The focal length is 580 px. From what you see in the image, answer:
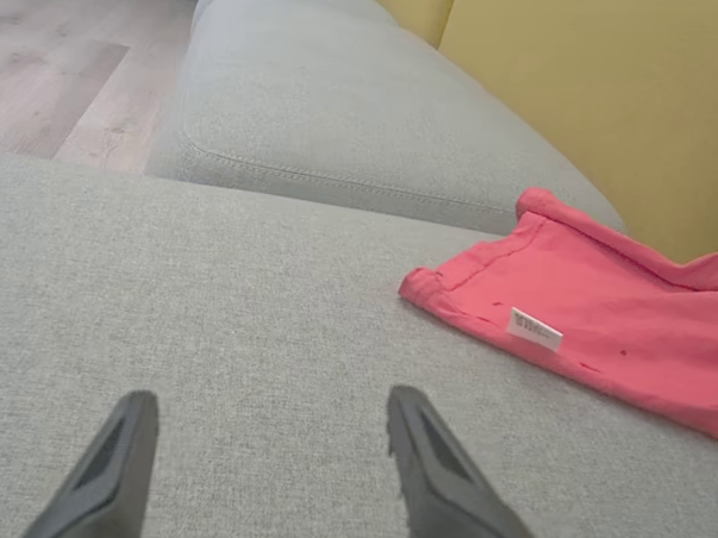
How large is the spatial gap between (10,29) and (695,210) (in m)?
2.214

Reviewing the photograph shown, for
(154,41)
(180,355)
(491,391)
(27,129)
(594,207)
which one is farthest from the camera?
(154,41)

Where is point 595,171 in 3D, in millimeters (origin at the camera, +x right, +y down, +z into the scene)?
(325, -130, 890)

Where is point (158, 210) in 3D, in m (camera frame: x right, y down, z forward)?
(-0.126, -0.038, 0.364)

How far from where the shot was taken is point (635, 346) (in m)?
0.333

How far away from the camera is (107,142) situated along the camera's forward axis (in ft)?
4.538

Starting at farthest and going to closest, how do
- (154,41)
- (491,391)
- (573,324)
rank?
(154,41) > (573,324) > (491,391)

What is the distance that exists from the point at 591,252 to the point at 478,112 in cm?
48.4

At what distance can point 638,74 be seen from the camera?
86.4 cm

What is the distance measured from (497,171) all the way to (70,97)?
134.7cm

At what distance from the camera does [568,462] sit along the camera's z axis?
251mm

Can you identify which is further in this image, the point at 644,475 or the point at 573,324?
the point at 573,324

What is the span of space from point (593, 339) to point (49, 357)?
10.67 inches

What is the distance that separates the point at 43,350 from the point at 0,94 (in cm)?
156.0

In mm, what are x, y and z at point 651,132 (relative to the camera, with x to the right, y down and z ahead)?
(361, -166, 811)

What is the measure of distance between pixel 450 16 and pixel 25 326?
1.530 meters

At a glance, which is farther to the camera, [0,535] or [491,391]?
[491,391]

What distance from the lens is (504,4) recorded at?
1306 mm

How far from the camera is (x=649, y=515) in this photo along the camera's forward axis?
238 mm

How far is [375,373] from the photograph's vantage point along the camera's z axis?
0.872 ft

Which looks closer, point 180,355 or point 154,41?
point 180,355

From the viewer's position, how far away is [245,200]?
419mm

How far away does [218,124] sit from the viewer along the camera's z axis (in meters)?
0.631
